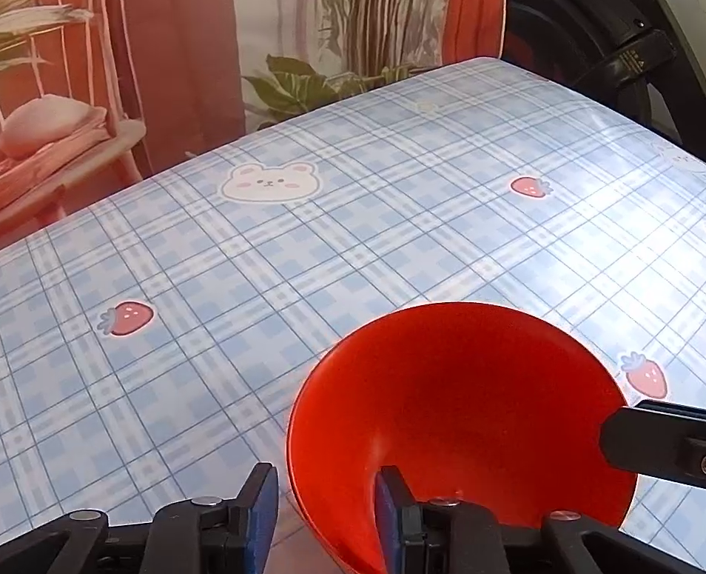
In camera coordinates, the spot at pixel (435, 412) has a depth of 8.2 in.
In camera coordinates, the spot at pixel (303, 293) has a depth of 11.7 in.
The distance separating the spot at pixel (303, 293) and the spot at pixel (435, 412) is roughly 4.5 in.
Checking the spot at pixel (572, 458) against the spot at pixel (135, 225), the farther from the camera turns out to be the spot at pixel (135, 225).
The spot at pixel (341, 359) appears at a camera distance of 7.7 in.
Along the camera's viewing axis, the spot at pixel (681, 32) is 24.2 in out.
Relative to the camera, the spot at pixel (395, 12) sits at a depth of 24.4 in.
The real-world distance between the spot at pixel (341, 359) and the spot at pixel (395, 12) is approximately 22.1 in.
